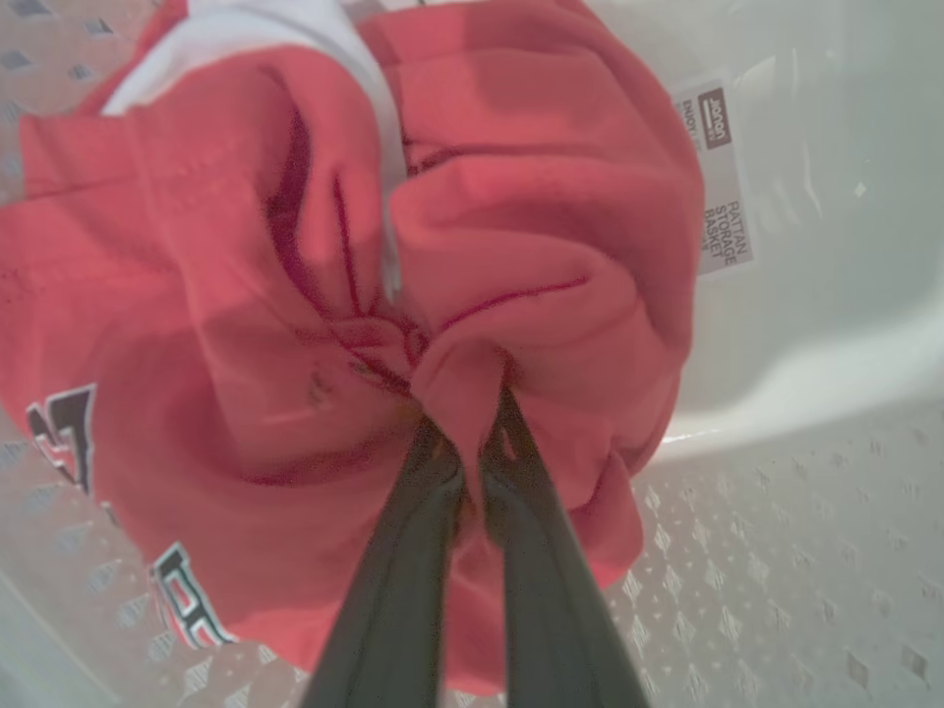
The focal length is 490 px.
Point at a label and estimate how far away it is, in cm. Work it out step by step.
Pixel: (723, 187)
Edges: (699, 78), (729, 269)
Size in the image = √((729 - 699)² + (269 - 78)²) = 193 px
True size ≈ 6.1 cm
Distance = focal length × true size / size in the image = 490 × 6.1 / 193 = 15.5 cm
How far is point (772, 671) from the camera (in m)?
0.131
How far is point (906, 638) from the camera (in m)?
0.122
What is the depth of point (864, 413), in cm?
17.0
